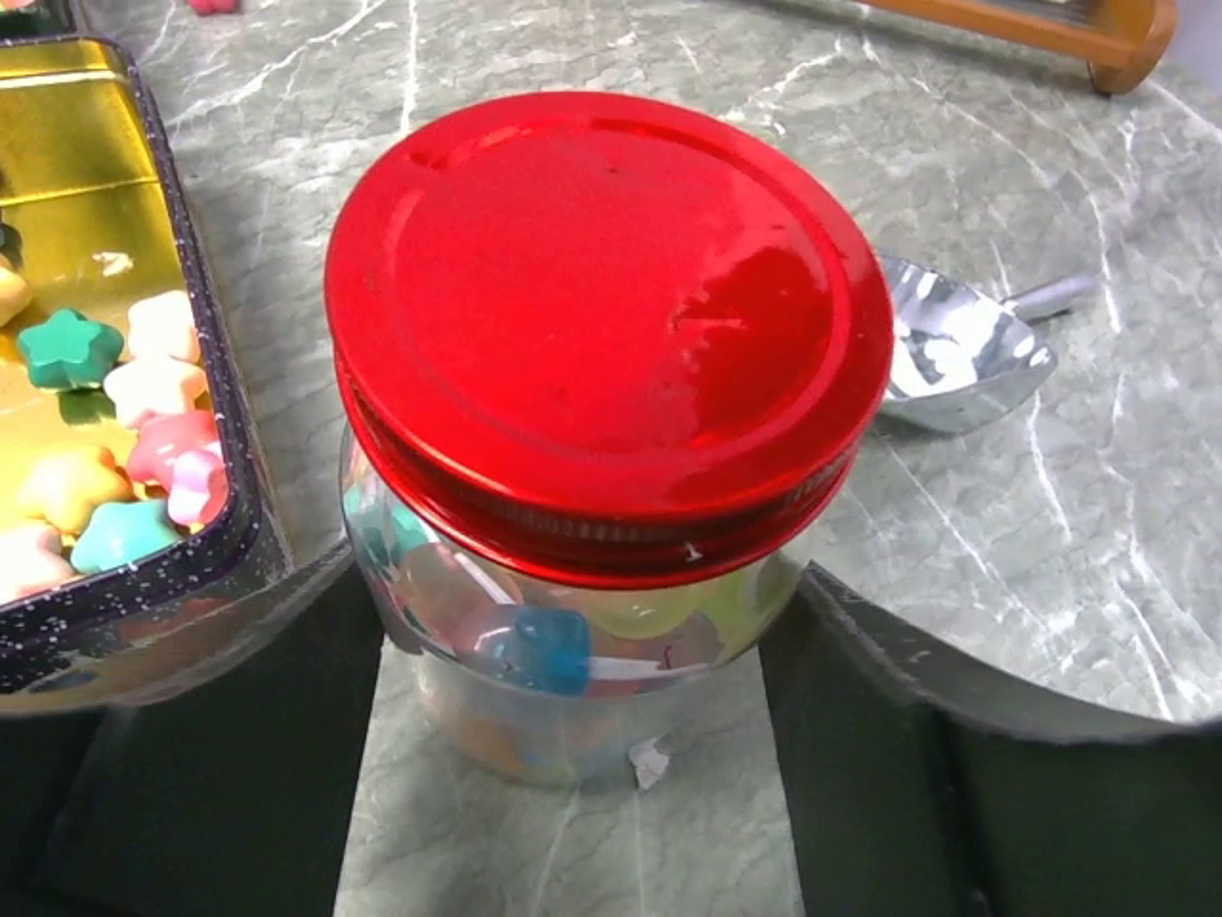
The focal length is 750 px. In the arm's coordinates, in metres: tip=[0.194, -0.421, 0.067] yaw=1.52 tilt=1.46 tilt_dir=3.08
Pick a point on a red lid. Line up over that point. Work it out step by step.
Red lid: pixel (613, 323)
Where the gripper would land: (578, 552)
Gap right in the image: about -0.007 m, ignoring height (the point only appears right of the landing spot because of the viewpoint)
Gap up in the image: about -0.014 m, ignoring height (the point only appears above the landing spot because of the viewpoint)
Image right, in the arm's axes = (cos(yaw), sin(yaw)) = (cos(1.52), sin(1.52)) = (0.051, 0.999)
Image up, in the arm's axes = (-sin(yaw), cos(yaw)) = (-0.999, 0.051)
Move = gap right * image right + gap up * image up = -0.007 * (0.051, 0.999) + (-0.014) * (-0.999, 0.051) = (0.014, -0.008) m
Goal = tip + move = (0.194, -0.421) + (0.014, -0.008) = (0.208, -0.429) m
Length of the move = sqrt(0.014^2 + (-0.008)^2) = 0.016 m
Lined up already (within 0.02 m)? 0.016 < 0.02, so yes
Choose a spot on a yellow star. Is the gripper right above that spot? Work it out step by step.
Yellow star: pixel (69, 482)
Where the gripper would land: (578, 552)
Gap right in the image: about -0.120 m
Gap up in the image: about 0.025 m
Image right, in the arm's axes = (cos(yaw), sin(yaw)) = (cos(1.52), sin(1.52)) = (0.051, 0.999)
Image up, in the arm's axes = (-sin(yaw), cos(yaw)) = (-0.999, 0.051)
Move = gap right * image right + gap up * image up = -0.120 * (0.051, 0.999) + 0.025 * (-0.999, 0.051) = (-0.031, -0.119) m
Goal = tip + move = (0.194, -0.421) + (-0.031, -0.119) = (0.163, -0.540) m
Length of the move = sqrt((-0.031)^2 + (-0.119)^2) = 0.123 m
Lined up (within 0.02 m)? 0.123 >= 0.02, so no
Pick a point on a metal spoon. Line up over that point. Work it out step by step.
Metal spoon: pixel (969, 362)
Where the gripper would land: (578, 552)
Gap right in the image: about 0.125 m
Gap up in the image: about 0.092 m
Image right, in the arm's axes = (cos(yaw), sin(yaw)) = (cos(1.52), sin(1.52)) = (0.051, 0.999)
Image up, in the arm's axes = (-sin(yaw), cos(yaw)) = (-0.999, 0.051)
Move = gap right * image right + gap up * image up = 0.125 * (0.051, 0.999) + 0.092 * (-0.999, 0.051) = (-0.086, 0.130) m
Goal = tip + move = (0.194, -0.421) + (-0.086, 0.130) = (0.108, -0.291) m
Length of the move = sqrt((-0.086)^2 + 0.130^2) = 0.156 m
Lined up already (within 0.02 m)? 0.156 >= 0.02, so no
